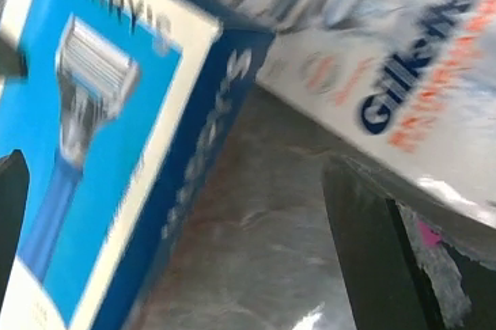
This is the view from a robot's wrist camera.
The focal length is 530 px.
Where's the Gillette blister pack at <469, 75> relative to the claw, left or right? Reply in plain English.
To reach the Gillette blister pack at <469, 75>, the hand has to go right.
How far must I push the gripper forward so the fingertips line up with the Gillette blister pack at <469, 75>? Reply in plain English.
Along where the gripper points, the separation between its tips and the Gillette blister pack at <469, 75> is 7.9 centimetres.
